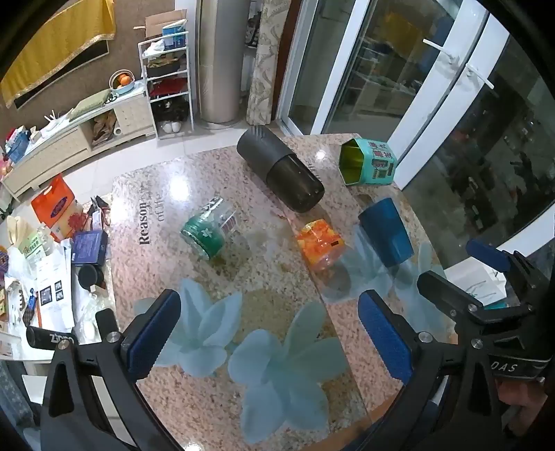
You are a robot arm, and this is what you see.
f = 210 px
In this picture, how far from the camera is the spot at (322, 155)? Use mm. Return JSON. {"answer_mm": 465}
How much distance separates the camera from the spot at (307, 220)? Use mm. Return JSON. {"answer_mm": 378}
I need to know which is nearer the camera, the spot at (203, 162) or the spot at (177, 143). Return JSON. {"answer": "spot at (203, 162)"}
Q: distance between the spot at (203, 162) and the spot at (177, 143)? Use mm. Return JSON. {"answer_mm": 1247}
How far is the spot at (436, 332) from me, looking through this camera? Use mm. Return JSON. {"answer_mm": 309}
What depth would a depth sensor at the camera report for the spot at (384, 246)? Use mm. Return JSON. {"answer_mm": 338}
